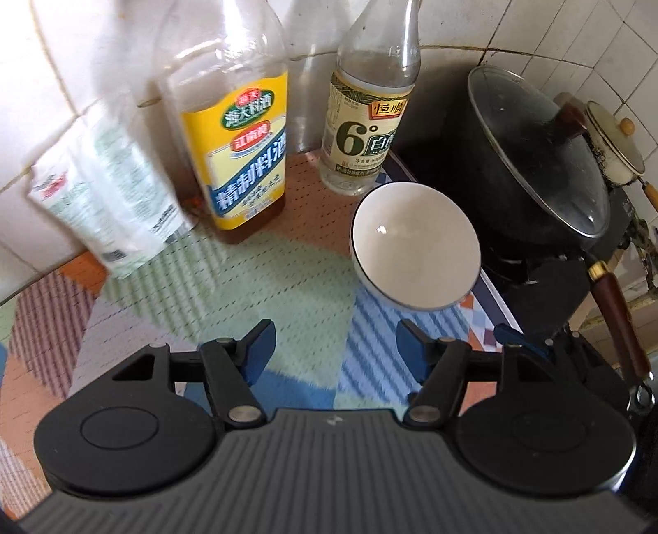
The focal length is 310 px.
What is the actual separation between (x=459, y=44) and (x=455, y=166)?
166mm

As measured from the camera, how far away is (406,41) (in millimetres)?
177

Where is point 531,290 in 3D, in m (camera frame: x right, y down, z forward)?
(0.291, 0.050, 0.379)

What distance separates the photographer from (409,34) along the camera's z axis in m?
0.173

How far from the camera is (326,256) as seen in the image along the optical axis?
0.286 metres

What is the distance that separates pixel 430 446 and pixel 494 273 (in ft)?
1.278

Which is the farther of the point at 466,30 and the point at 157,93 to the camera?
the point at 466,30

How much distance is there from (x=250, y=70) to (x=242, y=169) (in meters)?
0.073

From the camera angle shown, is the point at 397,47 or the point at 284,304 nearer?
the point at 397,47

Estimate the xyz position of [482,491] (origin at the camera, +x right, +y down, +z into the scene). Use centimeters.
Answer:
(2.6, 4.0, 3.6)

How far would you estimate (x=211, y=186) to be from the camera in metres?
0.203

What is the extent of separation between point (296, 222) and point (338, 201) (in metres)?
0.050

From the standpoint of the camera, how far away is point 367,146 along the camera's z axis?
256mm

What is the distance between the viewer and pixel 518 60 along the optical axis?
365 millimetres

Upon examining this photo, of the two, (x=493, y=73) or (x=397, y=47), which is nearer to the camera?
(x=397, y=47)

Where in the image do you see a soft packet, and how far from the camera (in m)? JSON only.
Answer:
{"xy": [103, 197], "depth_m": 0.184}

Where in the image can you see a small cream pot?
(617,139)

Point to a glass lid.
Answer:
(539,151)

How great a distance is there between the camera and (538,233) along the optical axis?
0.274 m

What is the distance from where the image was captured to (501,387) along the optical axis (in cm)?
6.6
